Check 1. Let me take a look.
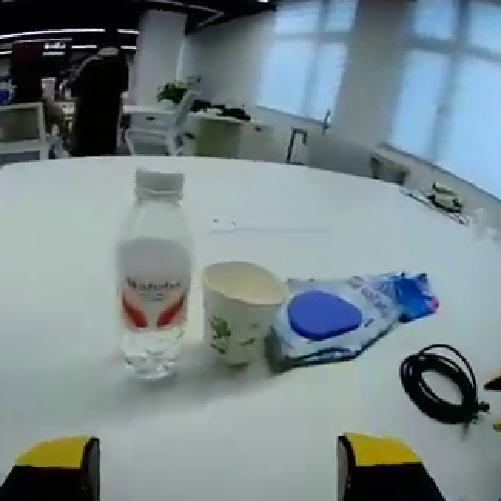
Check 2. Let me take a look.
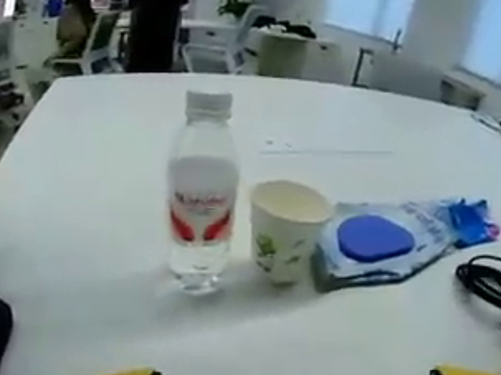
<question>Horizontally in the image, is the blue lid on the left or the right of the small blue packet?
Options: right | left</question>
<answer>left</answer>
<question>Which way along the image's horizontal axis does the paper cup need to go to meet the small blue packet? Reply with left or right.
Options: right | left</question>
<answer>right</answer>
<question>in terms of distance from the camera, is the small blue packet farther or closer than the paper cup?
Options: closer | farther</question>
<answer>farther</answer>
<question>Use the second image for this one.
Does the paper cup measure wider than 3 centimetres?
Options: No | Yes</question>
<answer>Yes</answer>
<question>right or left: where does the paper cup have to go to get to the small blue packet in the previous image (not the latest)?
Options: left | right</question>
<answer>right</answer>
